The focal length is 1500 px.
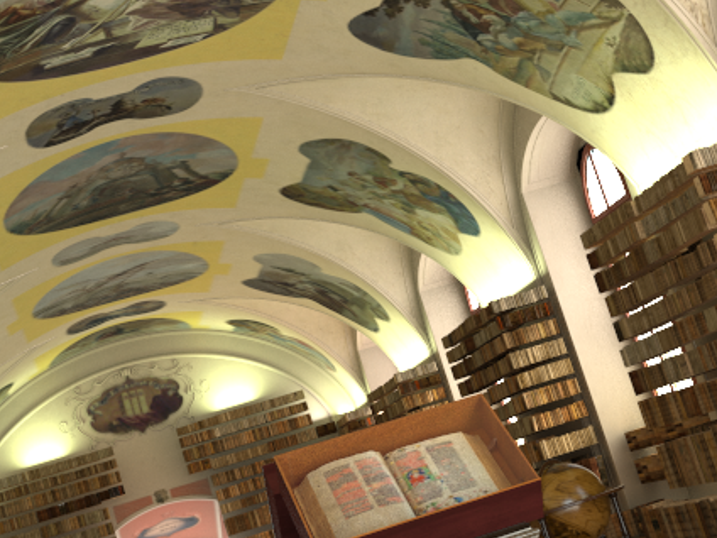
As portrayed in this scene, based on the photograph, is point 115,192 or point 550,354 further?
point 115,192

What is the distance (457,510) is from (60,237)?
18.8 meters

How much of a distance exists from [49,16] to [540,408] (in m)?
11.5

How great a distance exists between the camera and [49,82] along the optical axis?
17.8 meters

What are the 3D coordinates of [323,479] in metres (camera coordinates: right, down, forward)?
(-0.19, 1.13, 8.10)

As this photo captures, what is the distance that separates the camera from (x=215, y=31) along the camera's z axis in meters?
17.8

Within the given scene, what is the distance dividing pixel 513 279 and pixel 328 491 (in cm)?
1590

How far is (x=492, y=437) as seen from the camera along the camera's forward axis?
8.24m

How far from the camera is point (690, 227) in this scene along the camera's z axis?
14874 millimetres

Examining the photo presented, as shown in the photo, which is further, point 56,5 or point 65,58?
point 65,58

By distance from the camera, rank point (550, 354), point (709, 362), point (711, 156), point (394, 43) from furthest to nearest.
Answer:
1. point (550, 354)
2. point (394, 43)
3. point (709, 362)
4. point (711, 156)

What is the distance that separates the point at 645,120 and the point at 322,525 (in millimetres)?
10142

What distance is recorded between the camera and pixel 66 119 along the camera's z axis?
19501mm

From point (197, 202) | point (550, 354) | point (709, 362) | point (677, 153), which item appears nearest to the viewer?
point (709, 362)

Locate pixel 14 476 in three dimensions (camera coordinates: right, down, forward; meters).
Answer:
(-8.53, 5.13, 36.93)

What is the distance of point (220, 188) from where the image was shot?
82.5 feet

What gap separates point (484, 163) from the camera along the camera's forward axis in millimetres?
22227

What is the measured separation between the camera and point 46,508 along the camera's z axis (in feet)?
124

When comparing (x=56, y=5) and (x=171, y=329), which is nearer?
(x=56, y=5)

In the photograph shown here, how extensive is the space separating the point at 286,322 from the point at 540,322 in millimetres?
14628

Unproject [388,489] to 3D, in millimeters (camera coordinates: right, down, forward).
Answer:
(155, 1170, 7975)

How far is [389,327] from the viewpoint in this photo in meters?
31.6

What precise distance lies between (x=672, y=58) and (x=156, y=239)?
14.7 metres
